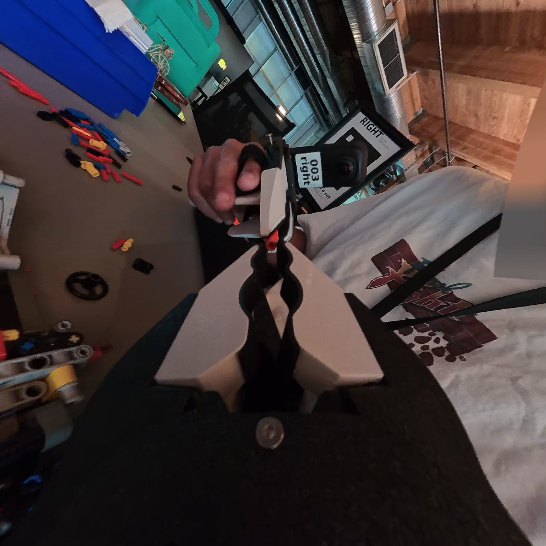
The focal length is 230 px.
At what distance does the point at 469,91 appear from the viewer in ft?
10.059

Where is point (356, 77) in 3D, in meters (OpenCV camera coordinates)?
(1.620, -3.782, 4.431)

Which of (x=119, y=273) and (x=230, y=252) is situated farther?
(x=230, y=252)

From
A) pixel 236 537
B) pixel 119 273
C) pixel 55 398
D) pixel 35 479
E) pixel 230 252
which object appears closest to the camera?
pixel 236 537

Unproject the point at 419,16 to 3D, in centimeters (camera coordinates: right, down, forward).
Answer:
(193.9, -340.7, 304.1)

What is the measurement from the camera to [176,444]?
0.048 meters

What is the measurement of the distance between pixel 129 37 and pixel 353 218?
40.7 cm

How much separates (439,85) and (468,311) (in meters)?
4.833

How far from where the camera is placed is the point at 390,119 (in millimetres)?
3760

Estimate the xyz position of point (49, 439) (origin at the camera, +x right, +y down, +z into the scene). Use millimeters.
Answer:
(-81, 60, 83)

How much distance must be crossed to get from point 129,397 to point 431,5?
4.747 m

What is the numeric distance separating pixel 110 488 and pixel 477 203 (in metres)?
0.394

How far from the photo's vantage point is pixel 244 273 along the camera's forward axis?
107 millimetres

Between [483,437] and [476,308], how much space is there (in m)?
0.112

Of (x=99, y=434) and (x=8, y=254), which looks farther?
(x=8, y=254)

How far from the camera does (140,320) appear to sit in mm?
173

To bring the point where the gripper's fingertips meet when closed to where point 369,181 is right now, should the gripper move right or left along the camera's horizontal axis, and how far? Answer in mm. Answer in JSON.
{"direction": "right", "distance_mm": 276}

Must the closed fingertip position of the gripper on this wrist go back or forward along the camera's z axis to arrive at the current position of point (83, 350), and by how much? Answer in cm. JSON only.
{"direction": "back", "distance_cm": 4.2}

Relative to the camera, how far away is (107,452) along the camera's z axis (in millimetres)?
50

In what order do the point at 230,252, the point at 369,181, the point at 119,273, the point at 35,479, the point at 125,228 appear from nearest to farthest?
the point at 35,479
the point at 119,273
the point at 125,228
the point at 230,252
the point at 369,181

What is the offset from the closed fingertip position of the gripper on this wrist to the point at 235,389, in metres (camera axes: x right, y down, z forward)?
(-0.012, 0.051, -0.081)

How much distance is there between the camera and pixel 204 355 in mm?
70

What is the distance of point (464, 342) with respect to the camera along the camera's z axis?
22.4cm

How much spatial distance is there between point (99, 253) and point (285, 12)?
19.823 ft

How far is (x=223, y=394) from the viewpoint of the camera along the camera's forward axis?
0.069 metres

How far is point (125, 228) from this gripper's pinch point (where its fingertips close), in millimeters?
162

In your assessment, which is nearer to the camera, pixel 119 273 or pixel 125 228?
pixel 119 273
